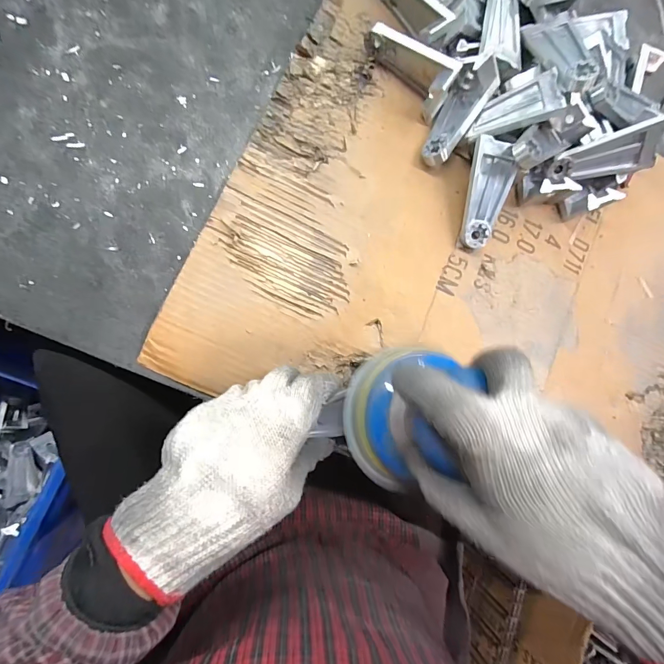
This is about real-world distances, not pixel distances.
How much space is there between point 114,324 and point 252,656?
250mm

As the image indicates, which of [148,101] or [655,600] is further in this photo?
[148,101]

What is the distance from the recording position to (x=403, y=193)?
1.101 feet

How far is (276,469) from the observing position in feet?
0.708

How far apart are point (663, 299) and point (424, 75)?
33.8 cm

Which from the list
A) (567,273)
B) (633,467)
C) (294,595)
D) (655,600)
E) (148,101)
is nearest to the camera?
(655,600)

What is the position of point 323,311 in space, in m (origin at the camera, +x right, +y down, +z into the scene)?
(-0.008, -0.018, 0.315)

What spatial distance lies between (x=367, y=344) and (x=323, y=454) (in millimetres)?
103

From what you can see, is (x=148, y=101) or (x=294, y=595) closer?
(x=294, y=595)

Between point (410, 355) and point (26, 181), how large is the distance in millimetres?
346

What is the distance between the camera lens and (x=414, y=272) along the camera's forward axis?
1.096ft

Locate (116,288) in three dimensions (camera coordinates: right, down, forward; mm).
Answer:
(-179, -36, 294)

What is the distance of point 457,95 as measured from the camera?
341 mm

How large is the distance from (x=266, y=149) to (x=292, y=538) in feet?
1.281

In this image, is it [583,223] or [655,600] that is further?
[583,223]

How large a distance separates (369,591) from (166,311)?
28.6 centimetres

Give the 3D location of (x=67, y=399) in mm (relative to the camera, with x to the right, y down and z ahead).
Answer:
(-241, 62, 322)

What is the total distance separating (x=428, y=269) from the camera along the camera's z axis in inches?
13.29

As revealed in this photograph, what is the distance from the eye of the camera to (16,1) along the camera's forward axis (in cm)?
30.2

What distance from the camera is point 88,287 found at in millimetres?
290

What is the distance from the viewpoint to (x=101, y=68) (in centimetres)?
30.9

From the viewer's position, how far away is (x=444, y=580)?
442mm

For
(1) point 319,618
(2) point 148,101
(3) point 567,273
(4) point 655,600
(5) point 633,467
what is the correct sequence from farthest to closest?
(3) point 567,273, (2) point 148,101, (1) point 319,618, (5) point 633,467, (4) point 655,600
